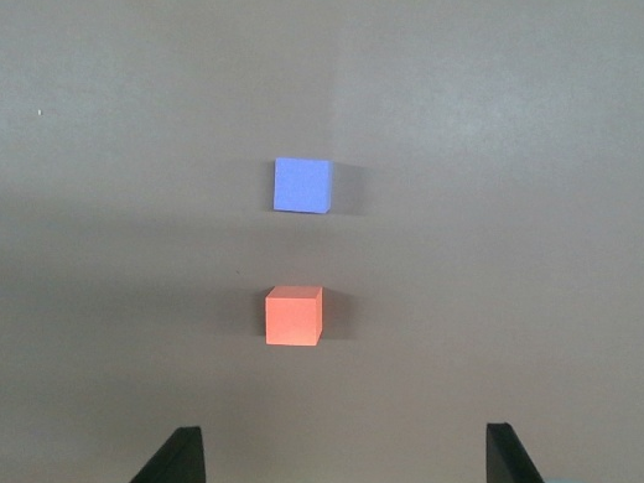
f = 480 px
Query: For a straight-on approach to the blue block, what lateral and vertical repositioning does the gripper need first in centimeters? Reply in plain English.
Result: Translate 6.9cm left and 10.2cm up.
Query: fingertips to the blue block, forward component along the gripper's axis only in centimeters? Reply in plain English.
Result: About 40.1cm.
